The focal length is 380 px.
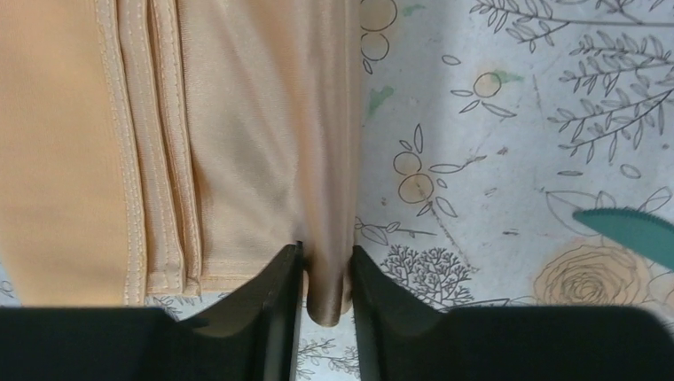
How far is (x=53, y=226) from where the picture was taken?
0.15 meters

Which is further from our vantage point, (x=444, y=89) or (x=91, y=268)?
(x=91, y=268)

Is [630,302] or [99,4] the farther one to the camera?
[630,302]

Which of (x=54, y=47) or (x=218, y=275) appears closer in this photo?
(x=54, y=47)

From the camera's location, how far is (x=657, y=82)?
0.12 meters

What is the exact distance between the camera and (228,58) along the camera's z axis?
13.0 cm

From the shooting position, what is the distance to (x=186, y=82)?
133mm

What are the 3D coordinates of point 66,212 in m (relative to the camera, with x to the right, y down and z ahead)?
(-0.107, 0.009, 0.147)

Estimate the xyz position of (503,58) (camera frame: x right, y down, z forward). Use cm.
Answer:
(5.3, -4.2, 12.3)

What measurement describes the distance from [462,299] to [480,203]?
4.1 centimetres

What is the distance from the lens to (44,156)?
14.1 centimetres

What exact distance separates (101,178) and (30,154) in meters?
0.03

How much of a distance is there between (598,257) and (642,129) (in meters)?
0.05

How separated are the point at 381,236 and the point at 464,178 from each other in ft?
0.12

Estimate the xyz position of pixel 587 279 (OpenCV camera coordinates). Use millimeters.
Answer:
(95, 34, 144)

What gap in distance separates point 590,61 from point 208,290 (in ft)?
0.54

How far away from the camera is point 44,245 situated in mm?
149

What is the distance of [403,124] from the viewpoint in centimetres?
13.4

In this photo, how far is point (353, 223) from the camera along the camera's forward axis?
142 millimetres

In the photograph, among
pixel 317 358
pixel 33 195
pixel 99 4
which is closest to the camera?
pixel 99 4

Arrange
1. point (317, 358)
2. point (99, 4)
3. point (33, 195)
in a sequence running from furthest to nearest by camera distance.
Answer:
point (317, 358) → point (33, 195) → point (99, 4)

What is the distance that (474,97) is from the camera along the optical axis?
12.8cm

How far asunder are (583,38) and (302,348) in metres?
0.16
